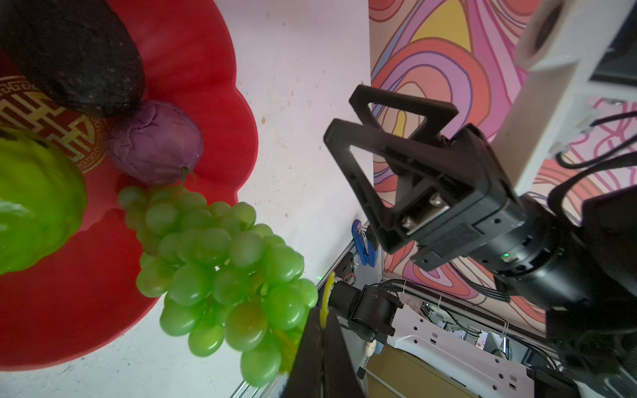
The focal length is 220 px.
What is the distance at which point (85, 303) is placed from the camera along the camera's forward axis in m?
0.151

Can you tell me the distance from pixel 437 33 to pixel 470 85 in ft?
0.378

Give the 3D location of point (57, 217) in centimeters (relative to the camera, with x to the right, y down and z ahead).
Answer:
(-13.3, 1.0, 11.3)

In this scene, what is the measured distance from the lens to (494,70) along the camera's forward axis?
0.408 metres

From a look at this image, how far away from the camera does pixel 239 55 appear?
0.241 meters

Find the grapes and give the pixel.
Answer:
(221,269)

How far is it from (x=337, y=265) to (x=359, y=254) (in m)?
0.102

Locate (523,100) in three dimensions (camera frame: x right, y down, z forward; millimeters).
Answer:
(115, -50, 126)

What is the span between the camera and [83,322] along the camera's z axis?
14.6cm

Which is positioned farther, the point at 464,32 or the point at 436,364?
the point at 464,32

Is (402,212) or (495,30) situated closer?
(402,212)

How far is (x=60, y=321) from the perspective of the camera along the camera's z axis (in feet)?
0.457

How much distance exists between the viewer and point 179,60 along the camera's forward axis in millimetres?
181

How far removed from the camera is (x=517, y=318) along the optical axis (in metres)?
0.601

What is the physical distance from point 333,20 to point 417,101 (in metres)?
0.275

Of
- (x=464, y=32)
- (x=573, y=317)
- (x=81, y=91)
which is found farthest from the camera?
(x=464, y=32)

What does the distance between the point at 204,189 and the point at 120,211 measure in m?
0.063

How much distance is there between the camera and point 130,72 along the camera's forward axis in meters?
0.133
